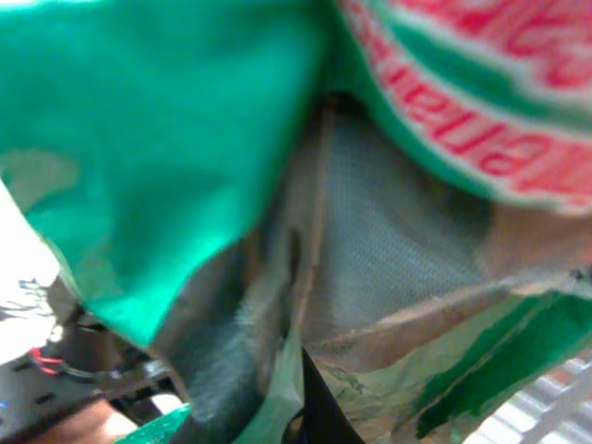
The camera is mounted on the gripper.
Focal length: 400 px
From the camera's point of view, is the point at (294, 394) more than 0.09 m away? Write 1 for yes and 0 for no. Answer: 0
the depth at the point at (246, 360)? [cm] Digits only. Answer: 6.6
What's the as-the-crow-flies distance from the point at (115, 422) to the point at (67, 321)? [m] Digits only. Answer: 0.115
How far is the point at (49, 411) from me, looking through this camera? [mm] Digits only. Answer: 306
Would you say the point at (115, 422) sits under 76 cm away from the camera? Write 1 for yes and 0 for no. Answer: 1
